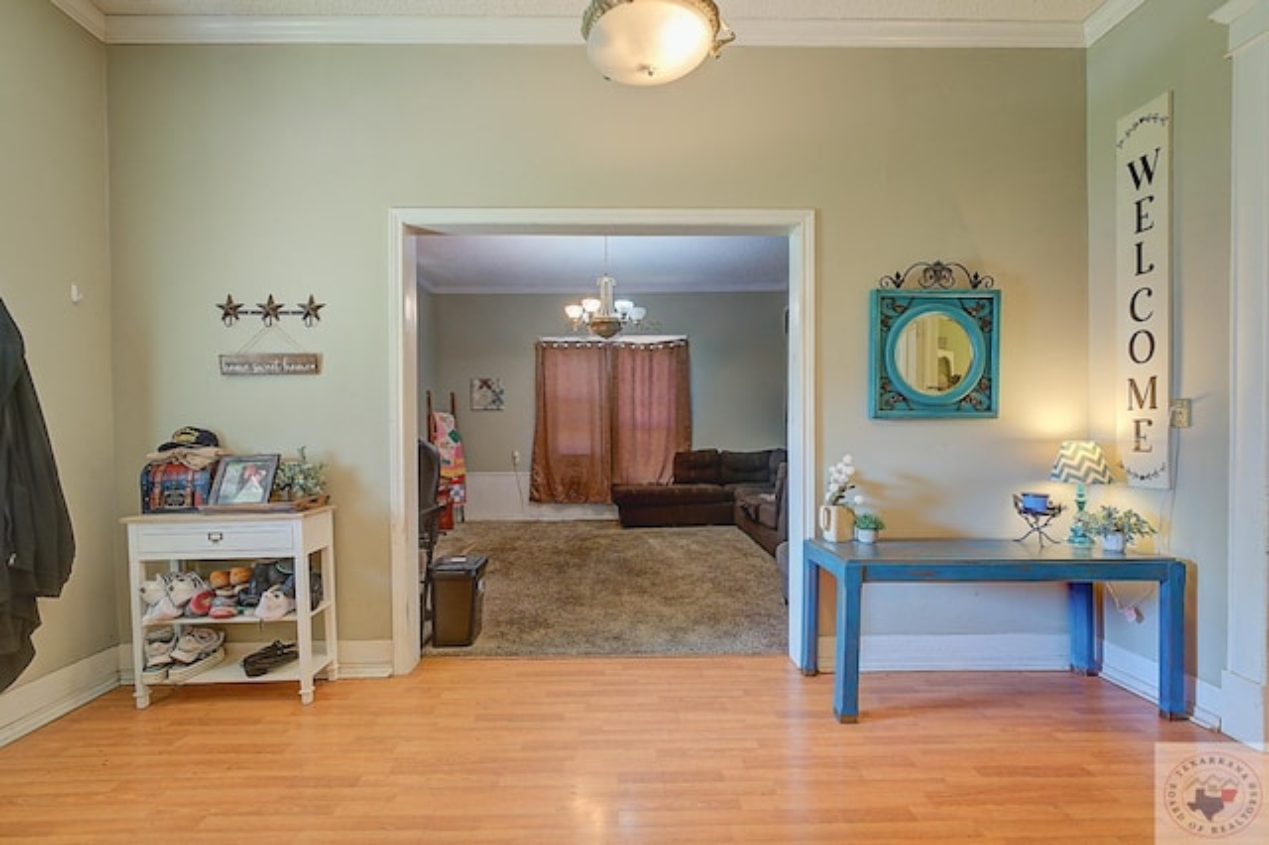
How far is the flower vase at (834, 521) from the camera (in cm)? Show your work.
Edge pixels: (837, 504), (837, 543)
True size across the view ≈ 17.0 cm
Size in the image = 543 − 504 = 39 px
Focal length ≈ 640 px
Distance = focal length × true size / size in the image = 640 × 17.0 / 39 = 279.0 cm
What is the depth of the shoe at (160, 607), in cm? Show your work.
Edge pixels: (144, 623), (174, 603)
True size across the view ≈ 14.7 cm
Size in the image = √((174 − 144)² + (623 − 603)²) = 36 px
Distance = focal length × true size / size in the image = 640 × 14.7 / 36 = 261.3 cm
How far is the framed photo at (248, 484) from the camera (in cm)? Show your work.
Edge pixels: (209, 506), (279, 455)
True size across the view ≈ 37.7 cm
Size in the image = √((279 − 209)² + (506 − 455)²) = 87 px
Distance = focal length × true size / size in the image = 640 × 37.7 / 87 = 277.3 cm
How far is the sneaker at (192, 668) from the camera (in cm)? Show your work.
Edge pixels: (166, 678), (225, 655)
True size across the view ≈ 26.7 cm
Size in the image = √((225 − 166)² + (678 − 655)²) = 63 px
Distance = focal length × true size / size in the image = 640 × 26.7 / 63 = 271.2 cm
